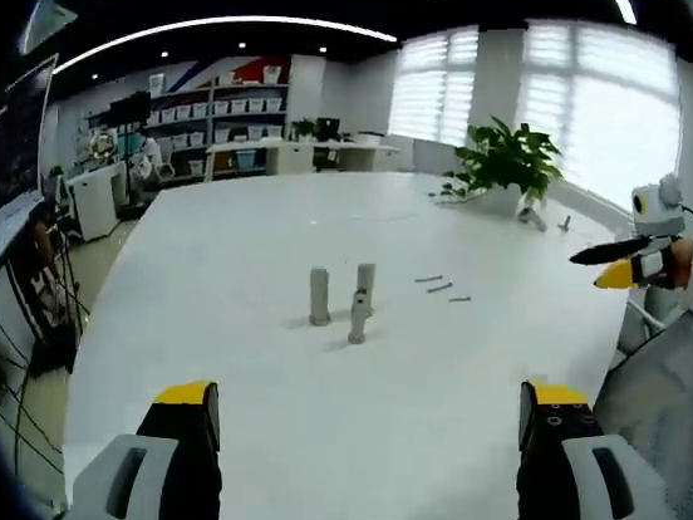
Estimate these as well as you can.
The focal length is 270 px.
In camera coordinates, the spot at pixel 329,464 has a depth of 5.7 inches.
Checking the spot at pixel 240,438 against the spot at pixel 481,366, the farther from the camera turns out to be the spot at pixel 481,366.
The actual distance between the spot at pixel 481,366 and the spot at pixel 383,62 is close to 174.3 inches.
